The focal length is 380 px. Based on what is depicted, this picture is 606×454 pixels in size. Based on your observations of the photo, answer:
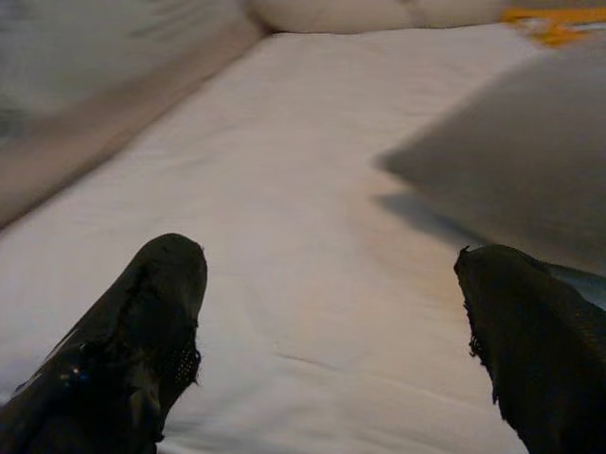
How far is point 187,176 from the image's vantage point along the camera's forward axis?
50.5 cm

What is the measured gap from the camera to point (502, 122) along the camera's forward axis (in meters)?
0.319

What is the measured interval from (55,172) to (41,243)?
11.1 centimetres

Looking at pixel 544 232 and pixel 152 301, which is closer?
pixel 152 301

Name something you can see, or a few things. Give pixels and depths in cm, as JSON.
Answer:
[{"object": "grey pillow", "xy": [511, 170], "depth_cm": 28.9}, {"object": "white sheet", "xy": [303, 189], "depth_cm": 46.5}]

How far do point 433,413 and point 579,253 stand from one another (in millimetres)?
149

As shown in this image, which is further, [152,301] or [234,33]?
[234,33]

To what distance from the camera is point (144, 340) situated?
0.067 m

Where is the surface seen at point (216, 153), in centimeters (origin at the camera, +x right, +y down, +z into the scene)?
(-12.4, -10.0, 55.4)

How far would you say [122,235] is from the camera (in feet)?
1.346

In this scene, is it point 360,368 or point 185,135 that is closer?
point 360,368

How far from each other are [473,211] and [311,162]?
0.258 m

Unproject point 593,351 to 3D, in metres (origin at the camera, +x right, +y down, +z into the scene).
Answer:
(0.046, 0.021, 0.060)

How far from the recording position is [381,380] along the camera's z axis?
0.286m

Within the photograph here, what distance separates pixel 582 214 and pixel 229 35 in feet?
2.731

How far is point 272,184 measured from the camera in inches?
18.73

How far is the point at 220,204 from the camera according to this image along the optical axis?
1.464 ft

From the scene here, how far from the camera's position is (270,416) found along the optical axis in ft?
0.937
